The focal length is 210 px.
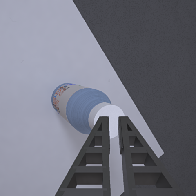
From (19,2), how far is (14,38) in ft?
0.150

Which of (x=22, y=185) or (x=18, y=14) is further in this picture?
(x=22, y=185)

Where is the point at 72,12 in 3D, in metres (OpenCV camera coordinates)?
(-0.036, -0.122, 0.300)

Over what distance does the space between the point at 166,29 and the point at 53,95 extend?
0.741 ft

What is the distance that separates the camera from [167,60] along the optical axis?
37.6 centimetres

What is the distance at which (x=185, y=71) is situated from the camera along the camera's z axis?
0.396 m

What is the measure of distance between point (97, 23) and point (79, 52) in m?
0.053

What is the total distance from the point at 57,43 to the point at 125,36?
110mm

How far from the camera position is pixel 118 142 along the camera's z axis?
358mm

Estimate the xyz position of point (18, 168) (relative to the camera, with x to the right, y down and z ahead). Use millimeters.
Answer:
(-113, 101, 300)

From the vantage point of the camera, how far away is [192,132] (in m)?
0.423

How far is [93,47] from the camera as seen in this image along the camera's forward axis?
319 millimetres

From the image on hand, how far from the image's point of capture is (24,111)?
293mm

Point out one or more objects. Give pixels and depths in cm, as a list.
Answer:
- bottle [85, 107]: 19.8 cm

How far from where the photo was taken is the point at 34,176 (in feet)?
1.018

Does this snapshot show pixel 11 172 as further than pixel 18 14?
Yes

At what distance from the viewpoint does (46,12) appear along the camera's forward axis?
0.287 m
